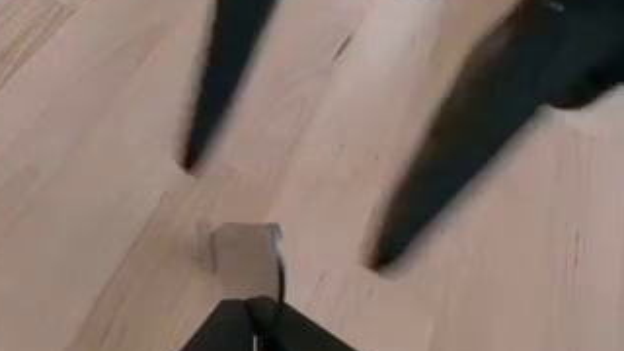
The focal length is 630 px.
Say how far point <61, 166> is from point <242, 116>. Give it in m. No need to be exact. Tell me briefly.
I get 0.10 m.
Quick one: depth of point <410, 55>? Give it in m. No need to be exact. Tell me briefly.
Roughly 0.42 m from the viewpoint.
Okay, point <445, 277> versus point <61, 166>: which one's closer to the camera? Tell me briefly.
Point <61, 166> is the nearer one.
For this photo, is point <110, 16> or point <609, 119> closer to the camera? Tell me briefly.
Point <110, 16> sits closer.
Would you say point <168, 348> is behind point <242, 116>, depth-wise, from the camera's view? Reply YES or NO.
NO
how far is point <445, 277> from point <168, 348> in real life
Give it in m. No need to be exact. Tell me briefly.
That's roughly 0.15 m.
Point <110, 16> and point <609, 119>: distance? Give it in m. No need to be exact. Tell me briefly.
It's about 0.33 m.
